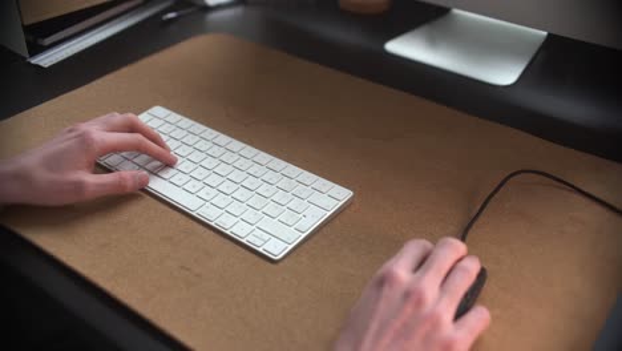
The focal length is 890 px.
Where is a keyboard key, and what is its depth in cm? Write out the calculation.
Position in the image: (174, 193)
Edges: (149, 180), (200, 206)
Size in the image = sqrt((200 - 149)^2 + (206 - 180)^2) = 57 px
Physical size: about 6.2 cm
Distance = focal length * physical size / size in the image = 890 * 6.2 / 57 = 96.8 cm
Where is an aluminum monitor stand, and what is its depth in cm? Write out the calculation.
Position in the image: (471, 47)
Edges: (387, 41), (536, 51)
Size in the image = sqrt((536 - 387)^2 + (51 - 41)^2) = 149 px
Physical size: about 20.8 cm
Distance = focal length * physical size / size in the image = 890 * 20.8 / 149 = 124.2 cm
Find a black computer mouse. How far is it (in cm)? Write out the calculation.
Position in the image: (472, 294)
Edges: (455, 319), (485, 269)
Size in the image = sqrt((485 - 455)^2 + (319 - 269)^2) = 58 px
Physical size: about 5.5 cm
Distance = focal length * physical size / size in the image = 890 * 5.5 / 58 = 84.4 cm
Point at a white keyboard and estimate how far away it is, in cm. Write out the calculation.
Position in the image: (235, 186)
Edges: (108, 154), (326, 221)
Size in the image = sqrt((326 - 108)^2 + (221 - 154)^2) = 228 px
Physical size: about 24.9 cm
Distance = focal length * physical size / size in the image = 890 * 24.9 / 228 = 97.2 cm
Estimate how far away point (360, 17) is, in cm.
137.6
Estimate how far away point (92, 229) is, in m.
0.934
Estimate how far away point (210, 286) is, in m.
0.873
